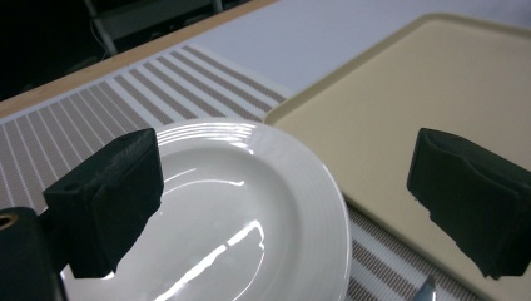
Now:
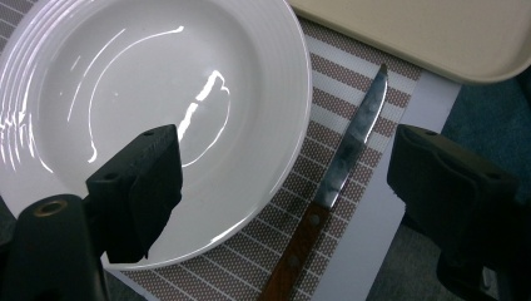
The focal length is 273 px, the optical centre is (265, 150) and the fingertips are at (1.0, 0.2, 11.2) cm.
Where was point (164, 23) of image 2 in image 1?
[228, 174]
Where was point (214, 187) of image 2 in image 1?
out of view
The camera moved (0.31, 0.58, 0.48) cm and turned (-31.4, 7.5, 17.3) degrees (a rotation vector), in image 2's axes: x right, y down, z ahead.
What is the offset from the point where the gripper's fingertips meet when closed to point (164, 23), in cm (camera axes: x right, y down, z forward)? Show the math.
Match in image 1: (228, 174)
Lens distortion: small
With the camera's turn undone = (228, 174) rotated by (31.4, -7.5, -17.3) degrees = (170, 34)
Parallax in y = 34 − 23 = 11 px
Pixels from centre = 34 − 150 = -116 px
Depth = (focal length × move down − pixels from centre × move ahead) / parallax = (273 × 0.58 − (-116) × 0.48) / 11 = (158.34 − (-55.68)) / 11 = 214.02 / 11 = 19.5 cm
Right of the camera ≈ -7.3 cm
Down from the camera ≈ -9.2 cm
Offset = (right, down, depth) − fingertips = (-7.3, -9.2, 19.5) − (1.0, 0.2, 11.2) = (-8.3, -9.4, 8.3) cm
Would the fingertips close on that exact spot? no
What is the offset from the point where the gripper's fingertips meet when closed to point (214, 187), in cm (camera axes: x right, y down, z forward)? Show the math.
Match in image 1: out of view, so can't triangulate
Estimated depth ≈ 16.5 cm
Right of the camera = (x − centre x) × depth / focal length = (214 − 265) × 16.5 / 273 = -3.1 cm
Down from the camera = (y − centre y) × depth / focal length = (187 − 150) × 16.5 / 273 = 2.2 cm
Offset = (right, down, depth) − fingertips = (-3.1, 2.2, 16.5) − (1.0, 0.2, 11.2) = (-4.1, 2.0, 5.3) cm
Would the fingertips close on that exact spot? no
